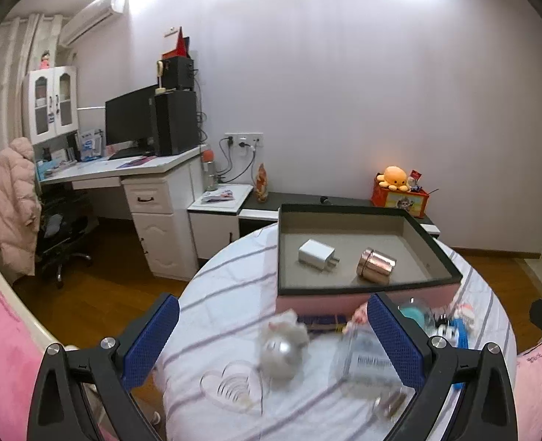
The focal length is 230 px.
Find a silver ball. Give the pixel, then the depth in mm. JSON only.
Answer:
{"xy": [278, 356], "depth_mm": 190}

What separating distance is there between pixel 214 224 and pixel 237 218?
14.3 cm

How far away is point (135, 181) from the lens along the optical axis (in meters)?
1.013

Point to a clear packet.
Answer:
(369, 362)

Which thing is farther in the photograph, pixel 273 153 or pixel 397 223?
pixel 273 153

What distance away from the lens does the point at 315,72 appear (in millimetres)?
1129

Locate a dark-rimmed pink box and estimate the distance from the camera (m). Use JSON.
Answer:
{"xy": [365, 290], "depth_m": 0.248}

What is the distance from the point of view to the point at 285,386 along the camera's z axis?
0.189 metres

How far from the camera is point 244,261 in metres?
0.378

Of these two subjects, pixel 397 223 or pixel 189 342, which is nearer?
pixel 189 342

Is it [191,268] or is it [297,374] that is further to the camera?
[191,268]

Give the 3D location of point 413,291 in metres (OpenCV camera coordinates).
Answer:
(0.188, 0.092, 0.247)

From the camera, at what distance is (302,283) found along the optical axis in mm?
330

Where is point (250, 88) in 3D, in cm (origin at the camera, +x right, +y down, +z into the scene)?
(-12.8, -81.0, 123.2)

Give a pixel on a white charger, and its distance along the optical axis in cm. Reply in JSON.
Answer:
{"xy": [316, 254], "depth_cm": 35.6}

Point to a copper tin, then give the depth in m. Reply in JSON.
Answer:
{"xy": [375, 264], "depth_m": 0.310}

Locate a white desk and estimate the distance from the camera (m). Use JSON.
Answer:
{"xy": [128, 177], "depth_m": 1.019}

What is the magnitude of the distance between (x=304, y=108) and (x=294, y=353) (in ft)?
4.383

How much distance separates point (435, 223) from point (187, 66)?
201.2 centimetres

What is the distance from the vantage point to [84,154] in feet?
4.992

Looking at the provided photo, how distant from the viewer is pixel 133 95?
1156 millimetres

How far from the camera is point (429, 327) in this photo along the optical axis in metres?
0.215

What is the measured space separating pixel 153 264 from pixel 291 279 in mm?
1240
